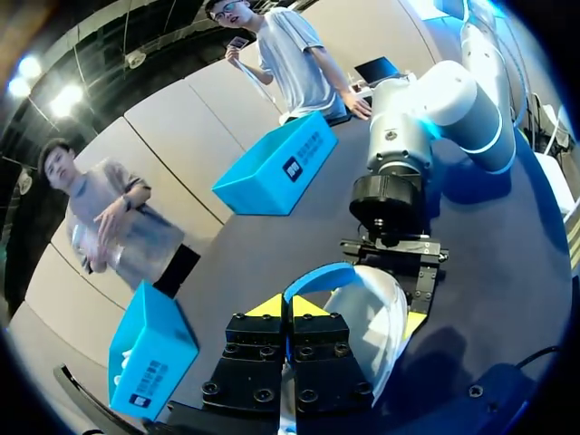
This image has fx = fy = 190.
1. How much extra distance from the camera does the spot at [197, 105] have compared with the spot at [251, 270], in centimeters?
around 112.9 centimeters
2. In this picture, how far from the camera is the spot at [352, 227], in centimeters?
around 34.2 centimeters
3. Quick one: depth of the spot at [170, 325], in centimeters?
around 34.9 centimeters
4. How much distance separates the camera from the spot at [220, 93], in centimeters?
around 171.7 centimeters
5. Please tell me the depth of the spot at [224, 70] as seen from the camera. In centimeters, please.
around 167.9 centimeters
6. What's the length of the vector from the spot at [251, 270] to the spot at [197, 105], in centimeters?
around 194.5 centimeters
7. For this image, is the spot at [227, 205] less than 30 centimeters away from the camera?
nope
